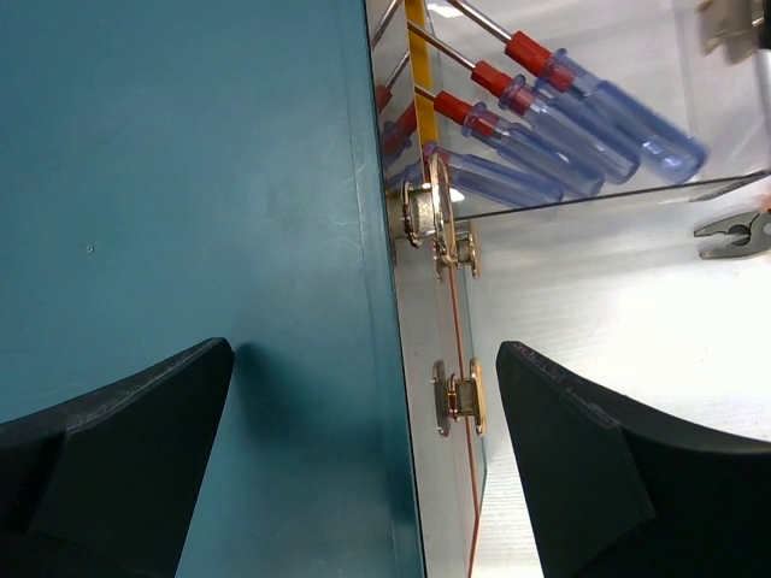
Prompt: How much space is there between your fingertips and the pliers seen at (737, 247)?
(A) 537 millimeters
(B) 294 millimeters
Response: B

